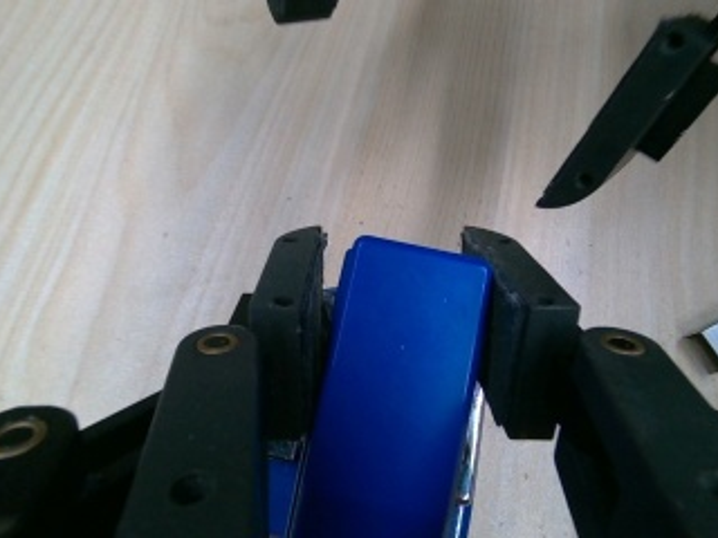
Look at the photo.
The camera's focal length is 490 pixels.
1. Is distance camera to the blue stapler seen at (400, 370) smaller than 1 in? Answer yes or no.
no
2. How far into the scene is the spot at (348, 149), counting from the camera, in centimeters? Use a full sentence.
Along the camera's viewing axis, the spot at (348, 149) is 16.9 cm out.
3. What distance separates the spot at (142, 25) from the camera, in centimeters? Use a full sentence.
The spot at (142, 25) appears at a camera distance of 18.9 cm.
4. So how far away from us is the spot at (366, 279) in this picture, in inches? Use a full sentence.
The camera is separated from the spot at (366, 279) by 2.9 in.
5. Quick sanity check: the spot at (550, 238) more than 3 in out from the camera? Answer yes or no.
yes
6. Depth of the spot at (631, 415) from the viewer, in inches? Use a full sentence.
The distance between the lens and the spot at (631, 415) is 2.2 in.
